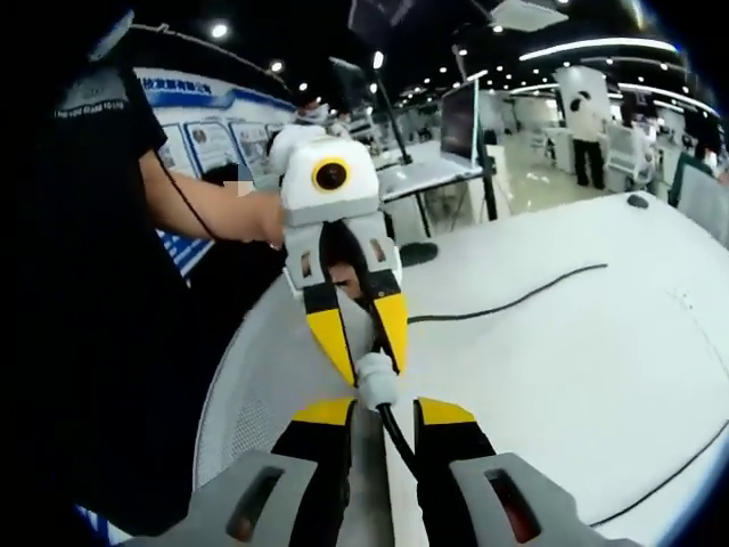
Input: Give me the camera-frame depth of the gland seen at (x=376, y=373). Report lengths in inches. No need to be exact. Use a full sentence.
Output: In this image, the depth of the gland seen at (x=376, y=373) is roughly 5 in.
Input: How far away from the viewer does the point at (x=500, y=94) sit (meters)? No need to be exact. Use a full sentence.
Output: The range from the camera to the point at (x=500, y=94) is 3.56 m.
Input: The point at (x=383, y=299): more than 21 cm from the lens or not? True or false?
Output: false
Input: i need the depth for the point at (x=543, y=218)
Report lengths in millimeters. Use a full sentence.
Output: Seen from the camera, the point at (x=543, y=218) lies at a depth of 527 mm.
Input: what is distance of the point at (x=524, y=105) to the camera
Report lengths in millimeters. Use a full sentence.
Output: Looking through the camera, the point at (x=524, y=105) is about 3360 mm away.
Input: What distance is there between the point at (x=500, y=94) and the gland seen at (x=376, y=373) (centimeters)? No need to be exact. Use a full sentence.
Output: As the crow flies, the point at (x=500, y=94) to the gland seen at (x=376, y=373) is 616 cm.
